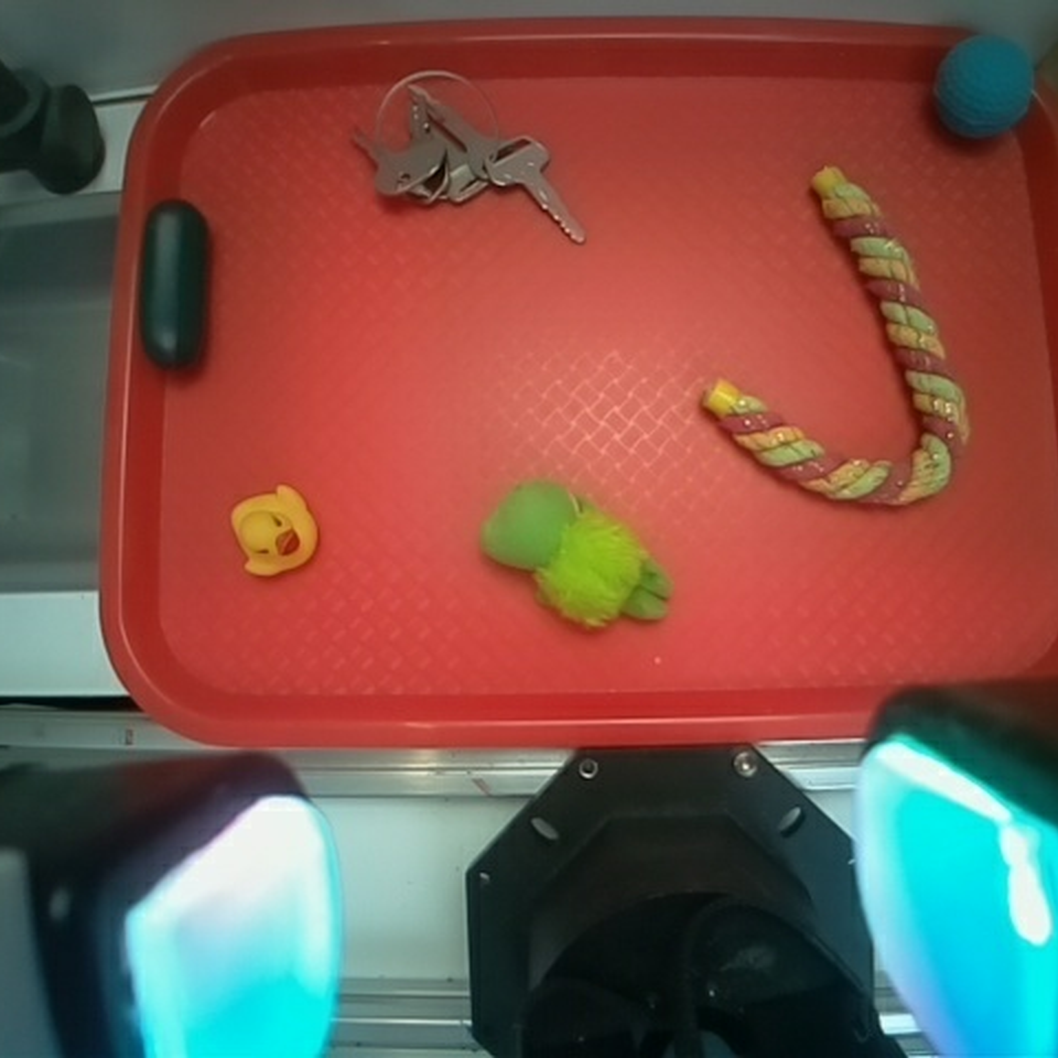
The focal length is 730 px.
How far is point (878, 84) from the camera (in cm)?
30.2
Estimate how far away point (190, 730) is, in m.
0.268
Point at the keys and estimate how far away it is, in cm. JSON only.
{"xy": [457, 157], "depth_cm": 29.2}
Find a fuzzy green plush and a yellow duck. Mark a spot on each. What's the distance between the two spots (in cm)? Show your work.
Fuzzy green plush: at (571, 552), depth: about 26.5 cm
Yellow duck: at (281, 534), depth: about 27.7 cm
Gap across the image: about 11.3 cm
Depth gap = 27.7 - 26.5 = 1.2 cm
Distance = sqrt(gap across the image^2 + depth gap^2) = sqrt(11.3^2 + 1.2^2) = 11.4 cm
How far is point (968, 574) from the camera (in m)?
0.289
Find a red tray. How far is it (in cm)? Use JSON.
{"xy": [594, 662], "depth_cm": 28.2}
